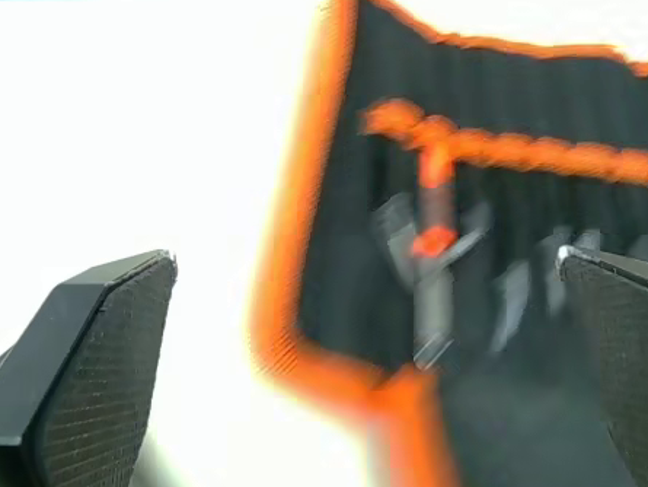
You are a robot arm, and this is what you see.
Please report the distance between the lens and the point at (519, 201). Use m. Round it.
The camera is 0.19 m from the point at (519, 201).
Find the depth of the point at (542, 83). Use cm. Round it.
About 23 cm from the camera.
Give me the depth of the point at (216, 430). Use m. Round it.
Somewhere near 0.14 m.
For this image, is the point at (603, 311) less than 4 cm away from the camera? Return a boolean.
False
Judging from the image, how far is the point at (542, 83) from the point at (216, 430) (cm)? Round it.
Roughly 18 cm in a straight line.
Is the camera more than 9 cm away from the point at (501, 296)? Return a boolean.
True
